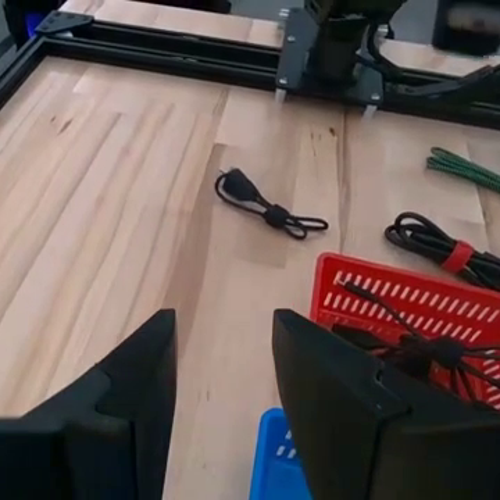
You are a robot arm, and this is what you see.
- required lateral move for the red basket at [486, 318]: right
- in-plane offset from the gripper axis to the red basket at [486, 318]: 20.3cm right and 9.6cm down
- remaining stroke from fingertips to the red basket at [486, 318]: 18.7cm
